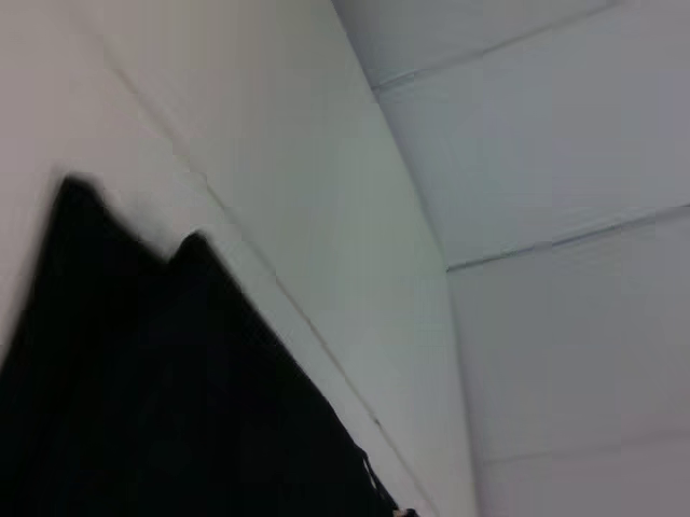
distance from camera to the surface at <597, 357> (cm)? Looks like 103.3 centimetres.
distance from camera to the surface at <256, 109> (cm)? Looks like 49.4 centimetres.
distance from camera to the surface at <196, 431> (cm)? Looks like 30.0 centimetres.
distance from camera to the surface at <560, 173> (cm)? Looks like 108.0 centimetres.
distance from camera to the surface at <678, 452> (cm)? Looks like 91.5 centimetres.
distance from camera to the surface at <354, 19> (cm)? Looks like 90.4 centimetres.
